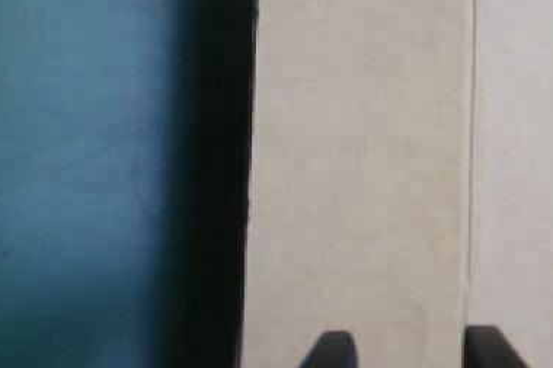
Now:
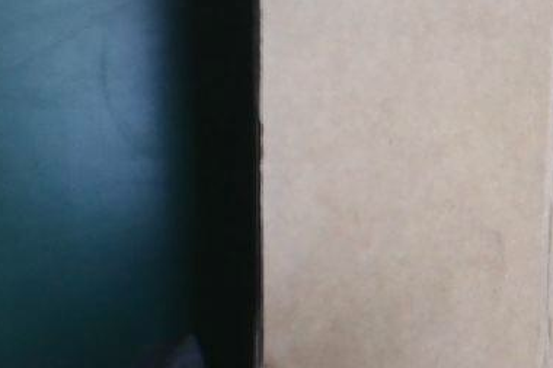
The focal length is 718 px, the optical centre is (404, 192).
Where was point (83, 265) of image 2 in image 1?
[104, 307]
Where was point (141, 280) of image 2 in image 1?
[145, 323]
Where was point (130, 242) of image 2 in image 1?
[139, 293]
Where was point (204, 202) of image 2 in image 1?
[196, 268]
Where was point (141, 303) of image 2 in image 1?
[143, 341]
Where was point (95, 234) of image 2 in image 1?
[115, 285]
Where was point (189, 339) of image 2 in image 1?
on the gripper
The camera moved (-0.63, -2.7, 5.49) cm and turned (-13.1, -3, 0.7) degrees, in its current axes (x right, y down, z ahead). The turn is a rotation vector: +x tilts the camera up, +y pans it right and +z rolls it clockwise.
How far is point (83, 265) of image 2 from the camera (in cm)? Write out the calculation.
Match in image 1: (104, 307)
Lens distortion: small
Without the rotation = (104, 307) rotated by (13.1, 3, -0.7) degrees = (151, 144)
Parallax in y = 144 - 265 = -121 px
Pixels from centre = 144 - 192 = -48 px
Depth = (focal length * move down - pixels from centre * move ahead) / parallax = (718 * (-2.7) - (-48) * 5.49) / (-121) = (-1938.6 - (-263.52)) / (-121) = -1675.08 / (-121) = 13.8 cm
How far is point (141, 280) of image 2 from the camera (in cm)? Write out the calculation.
Match in image 1: (145, 323)
Lens distortion: small
Without the rotation = (145, 323) rotated by (13.1, 3, -0.7) degrees = (191, 159)
Parallax in y = 159 - 280 = -121 px
Pixels from centre = 159 - 192 = -33 px
Depth = (focal length * move down - pixels from centre * move ahead) / parallax = (718 * (-2.7) - (-33) * 5.49) / (-121) = (-1938.6 - (-181.17)) / (-121) = -1757.43 / (-121) = 14.5 cm
